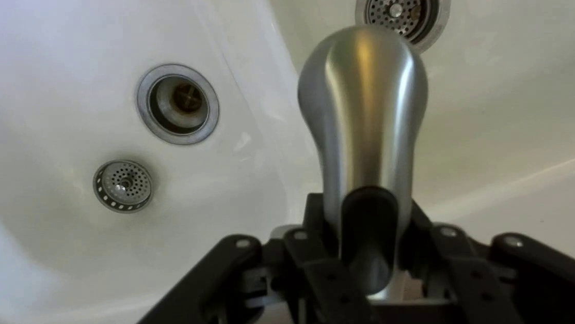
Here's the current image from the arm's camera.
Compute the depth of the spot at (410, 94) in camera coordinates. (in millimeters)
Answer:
Roughly 134mm
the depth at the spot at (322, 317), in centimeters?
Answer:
Roughly 8.3cm
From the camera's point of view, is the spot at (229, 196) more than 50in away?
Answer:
No
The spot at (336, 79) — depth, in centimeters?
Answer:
Roughly 13.4cm
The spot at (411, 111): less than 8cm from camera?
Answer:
No
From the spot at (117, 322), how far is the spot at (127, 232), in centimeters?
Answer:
Roughly 16.3cm
